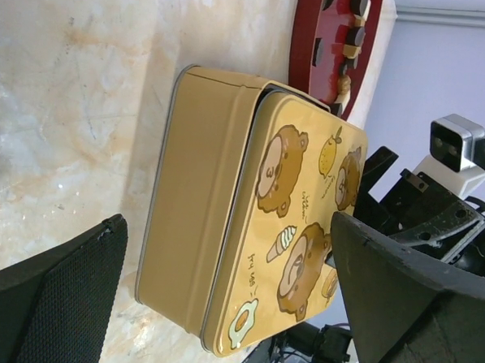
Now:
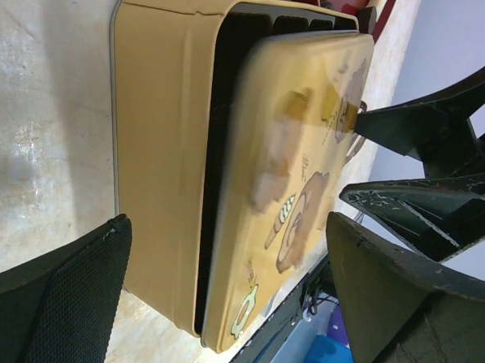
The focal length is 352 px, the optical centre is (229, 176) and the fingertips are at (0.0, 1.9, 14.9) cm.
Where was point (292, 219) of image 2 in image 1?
[293, 254]
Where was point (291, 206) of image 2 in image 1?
[292, 237]
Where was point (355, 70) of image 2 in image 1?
[350, 150]
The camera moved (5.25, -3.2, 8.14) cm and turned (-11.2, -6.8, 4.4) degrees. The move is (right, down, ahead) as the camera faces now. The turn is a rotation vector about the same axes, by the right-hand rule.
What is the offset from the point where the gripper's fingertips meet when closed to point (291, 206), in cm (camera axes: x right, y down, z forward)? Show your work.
Same point in image 1: (292, 237)
Lens distortion: small
With the camera's turn undone = (292, 237) rotated by (11.2, 6.8, -4.4) degrees = (337, 162)
Parallax in x = 337 - 291 = 46 px
Pixels from centre = 337 - 229 = 108 px
Depth = (focal length * move right - pixels from centre * move ahead) / parallax = (352 * 5.25 - 108 * 8.14) / 46 = (1848 - 879.12) / 46 = 968.88 / 46 = 21.1 cm
Right of the camera = (x - centre x) * depth / focal length = (291 - 229) * 21.1 / 352 = 3.7 cm
Down from the camera = (y - centre y) * depth / focal length = (206 - 176) * 21.1 / 352 = 1.8 cm
From the fingertips = (right, down, depth) - fingertips = (3.7, 1.8, 21.1) - (0.0, 1.9, 14.9) = (3.7, -0.1, 6.2) cm
Would the fingertips close on that exact spot? no
